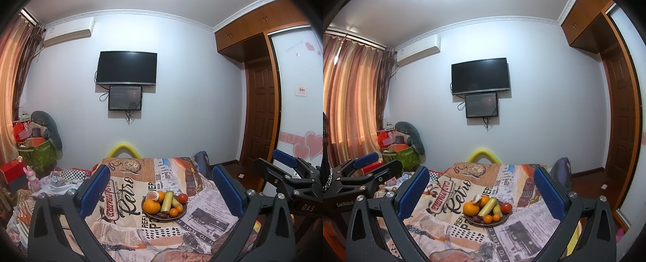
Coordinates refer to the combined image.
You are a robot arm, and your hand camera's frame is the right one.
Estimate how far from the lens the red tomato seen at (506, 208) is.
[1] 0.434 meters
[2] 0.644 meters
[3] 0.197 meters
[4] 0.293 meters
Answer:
1
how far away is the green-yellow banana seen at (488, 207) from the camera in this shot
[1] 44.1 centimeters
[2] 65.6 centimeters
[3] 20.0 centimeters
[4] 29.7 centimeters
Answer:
1
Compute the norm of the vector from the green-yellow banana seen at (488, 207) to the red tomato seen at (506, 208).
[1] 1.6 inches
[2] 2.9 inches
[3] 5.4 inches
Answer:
2
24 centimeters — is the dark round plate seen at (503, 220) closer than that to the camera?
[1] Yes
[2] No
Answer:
2
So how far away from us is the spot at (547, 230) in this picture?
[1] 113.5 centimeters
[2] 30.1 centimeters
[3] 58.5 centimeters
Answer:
2
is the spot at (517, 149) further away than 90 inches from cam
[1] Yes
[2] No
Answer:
2
